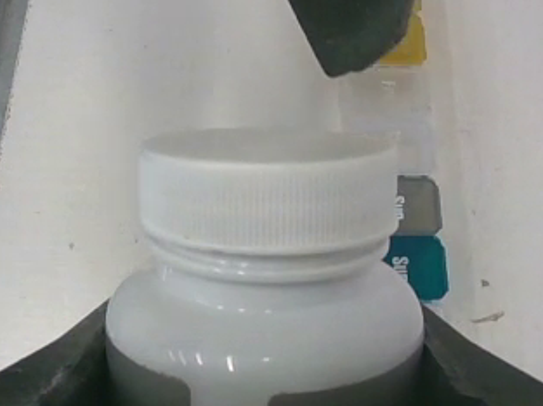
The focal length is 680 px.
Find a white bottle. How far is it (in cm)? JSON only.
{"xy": [262, 349], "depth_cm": 8.7}
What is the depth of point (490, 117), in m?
0.341
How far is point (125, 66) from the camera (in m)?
0.340
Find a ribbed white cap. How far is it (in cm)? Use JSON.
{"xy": [231, 191], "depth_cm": 8.4}
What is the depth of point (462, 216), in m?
0.322
